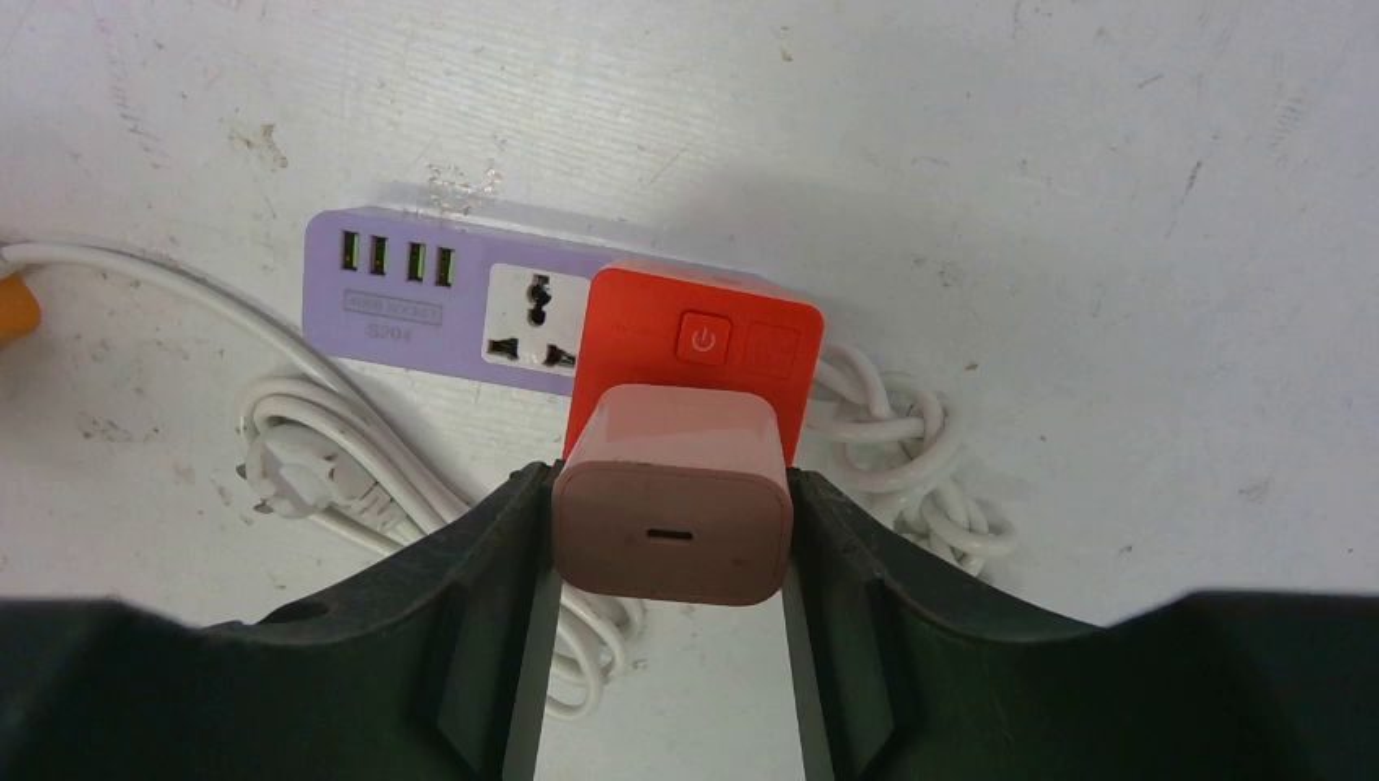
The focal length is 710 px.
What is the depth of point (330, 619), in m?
0.068
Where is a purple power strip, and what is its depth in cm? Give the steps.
Pixel: (381, 318)
Endpoints: (441, 372), (467, 225)
Size in pixels = √((467 - 441)² + (372 - 225)²) = 149 px
Real size ≈ 5.0 cm
Depth = focal length × real size / size in pixels = 710 × 5.0 / 149 = 23.8 cm
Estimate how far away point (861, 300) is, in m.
0.264
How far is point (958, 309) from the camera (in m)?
0.266
